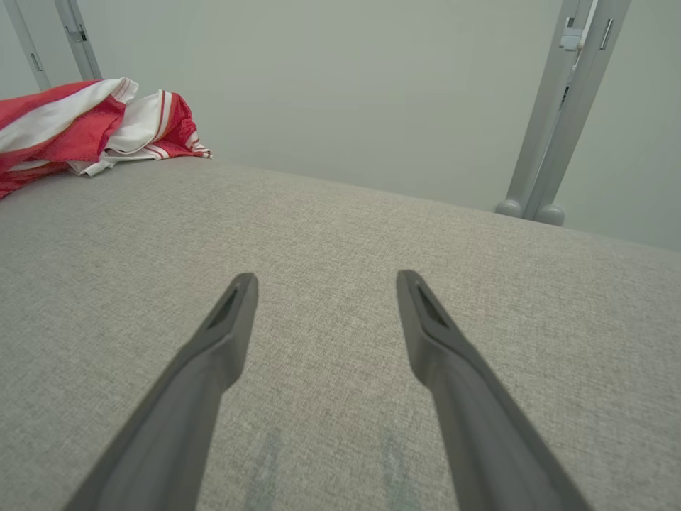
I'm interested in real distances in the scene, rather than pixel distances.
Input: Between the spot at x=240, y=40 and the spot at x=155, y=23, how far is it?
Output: 20.0 cm
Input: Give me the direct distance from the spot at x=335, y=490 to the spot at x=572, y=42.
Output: 54.7 cm
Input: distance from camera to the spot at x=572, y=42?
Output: 43.7 cm
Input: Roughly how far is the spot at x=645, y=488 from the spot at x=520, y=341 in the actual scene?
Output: 7.0 cm
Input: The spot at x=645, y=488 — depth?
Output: 13.0 cm
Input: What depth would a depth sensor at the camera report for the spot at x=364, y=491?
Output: 12.6 cm
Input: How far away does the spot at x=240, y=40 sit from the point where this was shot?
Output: 59.2 cm
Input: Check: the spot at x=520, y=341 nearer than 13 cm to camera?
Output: no
